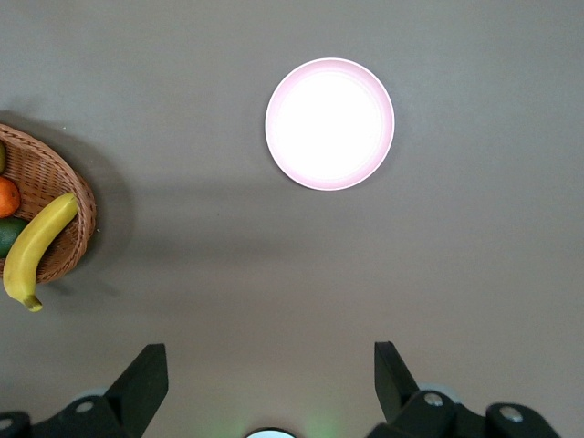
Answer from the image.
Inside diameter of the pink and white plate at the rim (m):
0.18
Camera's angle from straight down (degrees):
13
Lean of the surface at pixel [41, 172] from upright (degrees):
85
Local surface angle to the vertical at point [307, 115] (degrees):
89
